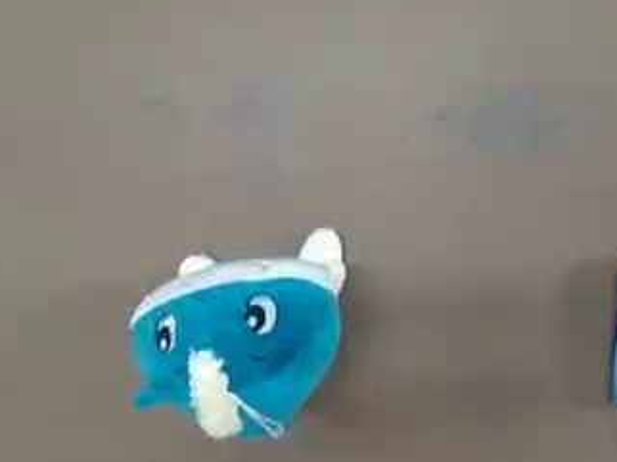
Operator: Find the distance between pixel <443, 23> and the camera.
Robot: 59.6 cm
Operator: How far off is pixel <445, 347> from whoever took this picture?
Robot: 61.6 cm
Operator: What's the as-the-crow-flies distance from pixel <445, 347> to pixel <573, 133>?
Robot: 20.3 cm
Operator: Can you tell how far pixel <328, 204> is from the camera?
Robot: 61.2 cm
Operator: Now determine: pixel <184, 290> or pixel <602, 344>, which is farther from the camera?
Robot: pixel <602, 344>
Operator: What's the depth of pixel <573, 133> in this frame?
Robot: 59.6 cm
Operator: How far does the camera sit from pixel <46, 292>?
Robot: 63.1 cm
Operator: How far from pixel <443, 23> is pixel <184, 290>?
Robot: 29.9 cm
